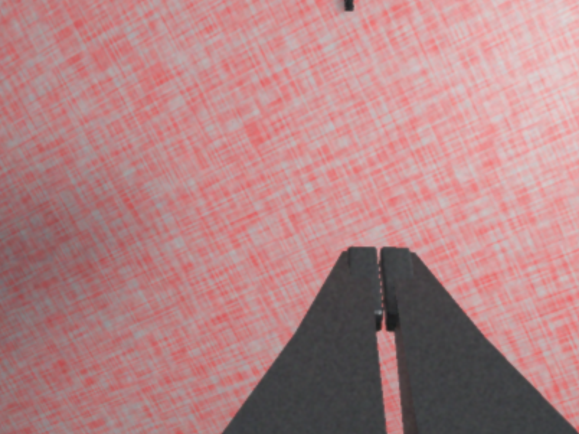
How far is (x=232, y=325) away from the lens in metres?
0.480

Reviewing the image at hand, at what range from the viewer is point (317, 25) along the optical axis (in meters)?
0.387

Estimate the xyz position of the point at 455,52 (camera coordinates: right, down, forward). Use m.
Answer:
(0.129, -0.127, 0.375)

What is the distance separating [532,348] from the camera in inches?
17.20

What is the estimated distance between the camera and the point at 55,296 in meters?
0.504

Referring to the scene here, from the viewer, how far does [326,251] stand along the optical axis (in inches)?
17.43

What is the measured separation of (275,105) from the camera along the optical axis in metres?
0.412

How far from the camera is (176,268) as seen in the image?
473 mm

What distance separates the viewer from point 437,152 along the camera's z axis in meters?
0.401

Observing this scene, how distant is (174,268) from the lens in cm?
47.3
